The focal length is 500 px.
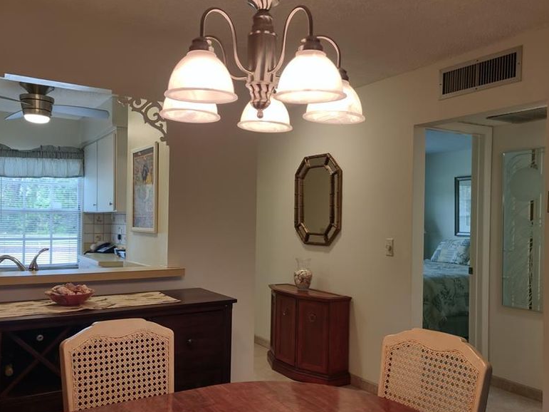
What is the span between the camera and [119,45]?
9.21 ft

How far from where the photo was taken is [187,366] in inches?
97.8

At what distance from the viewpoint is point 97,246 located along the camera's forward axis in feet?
18.7

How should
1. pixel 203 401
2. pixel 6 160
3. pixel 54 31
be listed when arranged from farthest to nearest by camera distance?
1. pixel 6 160
2. pixel 54 31
3. pixel 203 401

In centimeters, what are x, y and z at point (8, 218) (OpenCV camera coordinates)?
(-310, 14, 568)

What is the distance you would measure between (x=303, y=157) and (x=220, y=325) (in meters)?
2.28

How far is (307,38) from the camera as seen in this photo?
137 cm

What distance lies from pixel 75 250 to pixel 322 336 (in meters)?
3.55

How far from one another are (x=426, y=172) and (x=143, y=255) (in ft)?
15.3

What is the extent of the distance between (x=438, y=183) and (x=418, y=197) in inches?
146

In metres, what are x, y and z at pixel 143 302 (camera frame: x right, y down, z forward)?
(-0.67, 0.49, 2.51)

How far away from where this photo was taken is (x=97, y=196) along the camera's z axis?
5.48 metres

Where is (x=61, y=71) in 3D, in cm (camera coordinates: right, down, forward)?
(-113, -71, 263)

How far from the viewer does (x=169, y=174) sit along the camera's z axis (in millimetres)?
2999

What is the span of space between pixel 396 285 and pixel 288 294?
0.95m

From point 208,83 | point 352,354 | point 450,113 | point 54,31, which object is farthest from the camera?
point 352,354

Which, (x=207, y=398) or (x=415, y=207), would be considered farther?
(x=415, y=207)

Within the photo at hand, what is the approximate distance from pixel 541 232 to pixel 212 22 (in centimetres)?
277

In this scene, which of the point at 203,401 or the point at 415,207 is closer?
the point at 203,401

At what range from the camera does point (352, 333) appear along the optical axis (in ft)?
13.1

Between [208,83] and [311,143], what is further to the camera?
[311,143]

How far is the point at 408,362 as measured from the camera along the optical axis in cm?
184

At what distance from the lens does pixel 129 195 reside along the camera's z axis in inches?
156
